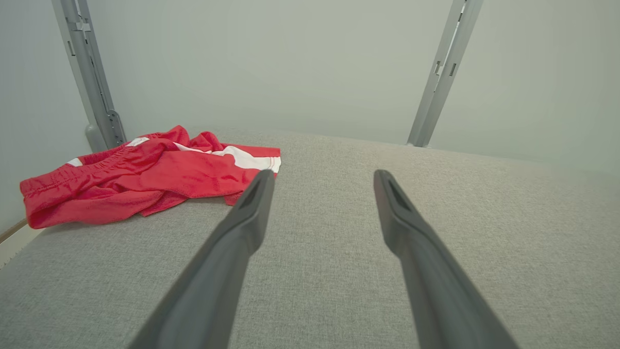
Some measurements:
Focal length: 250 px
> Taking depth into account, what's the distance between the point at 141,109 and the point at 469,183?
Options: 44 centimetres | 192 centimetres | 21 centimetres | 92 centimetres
92 centimetres
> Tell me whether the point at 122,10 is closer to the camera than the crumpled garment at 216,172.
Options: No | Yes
No
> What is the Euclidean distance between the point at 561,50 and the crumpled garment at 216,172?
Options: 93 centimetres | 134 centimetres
93 centimetres
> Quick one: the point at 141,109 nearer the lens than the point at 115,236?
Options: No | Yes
No
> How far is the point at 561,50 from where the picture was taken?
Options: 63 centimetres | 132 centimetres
63 centimetres
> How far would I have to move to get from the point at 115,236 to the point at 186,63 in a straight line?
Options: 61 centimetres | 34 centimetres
61 centimetres
